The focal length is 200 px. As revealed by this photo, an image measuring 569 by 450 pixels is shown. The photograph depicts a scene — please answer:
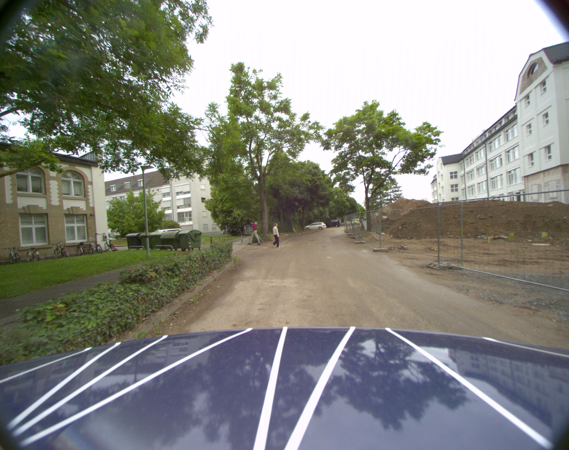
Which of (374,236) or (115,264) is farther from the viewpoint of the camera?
(374,236)

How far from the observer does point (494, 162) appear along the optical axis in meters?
42.1

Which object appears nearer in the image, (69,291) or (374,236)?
(69,291)

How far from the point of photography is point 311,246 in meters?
14.3

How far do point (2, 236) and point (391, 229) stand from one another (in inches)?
1120

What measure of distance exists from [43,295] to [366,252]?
468 inches

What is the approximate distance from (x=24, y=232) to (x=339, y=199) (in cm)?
6306

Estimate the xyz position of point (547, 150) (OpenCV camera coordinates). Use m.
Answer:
(31.24, -9.18, 23.87)

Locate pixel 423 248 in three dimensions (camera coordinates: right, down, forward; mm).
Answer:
(7112, 1070, 10278)

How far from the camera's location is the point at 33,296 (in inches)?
197

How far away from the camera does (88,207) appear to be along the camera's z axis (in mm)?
16557

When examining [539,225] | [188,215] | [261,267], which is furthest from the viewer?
[188,215]

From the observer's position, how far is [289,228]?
3045cm

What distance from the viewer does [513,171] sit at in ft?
118

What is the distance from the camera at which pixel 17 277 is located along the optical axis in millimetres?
7420

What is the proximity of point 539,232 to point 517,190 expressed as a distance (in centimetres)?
3745

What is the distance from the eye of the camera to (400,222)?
18531 mm

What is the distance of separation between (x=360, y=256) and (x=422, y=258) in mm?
2389

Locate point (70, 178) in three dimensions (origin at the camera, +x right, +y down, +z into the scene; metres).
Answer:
(-17.28, -3.86, 16.03)

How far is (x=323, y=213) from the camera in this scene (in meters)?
49.1

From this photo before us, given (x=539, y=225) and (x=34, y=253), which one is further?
(x=34, y=253)

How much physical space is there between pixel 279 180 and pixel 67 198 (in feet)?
56.3

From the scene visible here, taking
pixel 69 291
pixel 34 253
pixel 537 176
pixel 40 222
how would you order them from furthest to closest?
pixel 537 176 → pixel 40 222 → pixel 34 253 → pixel 69 291
